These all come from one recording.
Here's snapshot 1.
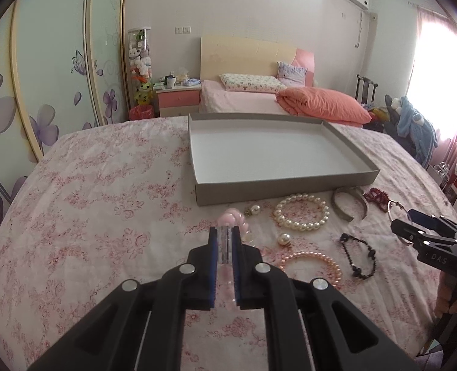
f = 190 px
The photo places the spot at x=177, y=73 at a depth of 181.7 centimetres.
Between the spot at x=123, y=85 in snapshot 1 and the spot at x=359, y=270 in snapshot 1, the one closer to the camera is the spot at x=359, y=270 in snapshot 1.
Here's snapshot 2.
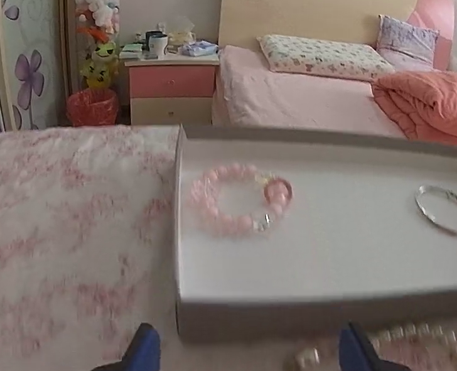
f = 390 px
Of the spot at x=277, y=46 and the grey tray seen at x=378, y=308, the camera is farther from the spot at x=277, y=46.
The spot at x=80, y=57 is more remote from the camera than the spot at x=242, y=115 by 58.7 centimetres.
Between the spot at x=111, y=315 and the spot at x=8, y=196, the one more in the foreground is the spot at x=111, y=315.
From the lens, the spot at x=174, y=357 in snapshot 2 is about 18.2 centimetres away.
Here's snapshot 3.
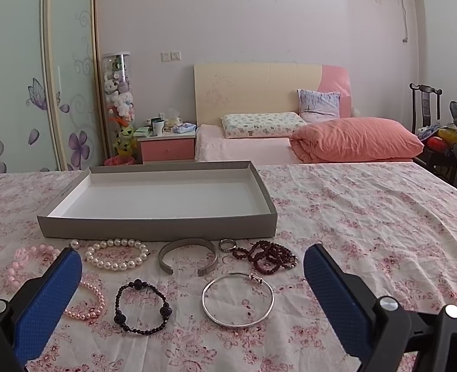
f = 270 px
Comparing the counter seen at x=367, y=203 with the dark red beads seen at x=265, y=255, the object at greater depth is the counter.
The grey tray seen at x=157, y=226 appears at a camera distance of 31.6 centimetres.
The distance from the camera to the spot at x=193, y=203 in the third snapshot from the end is 22.2 centimetres.
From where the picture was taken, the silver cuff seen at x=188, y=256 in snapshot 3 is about 30.4 centimetres away.
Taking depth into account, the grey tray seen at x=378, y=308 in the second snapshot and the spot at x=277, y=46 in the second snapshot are 181.2 centimetres apart.
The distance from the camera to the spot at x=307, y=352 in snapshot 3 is 18.4 centimetres.
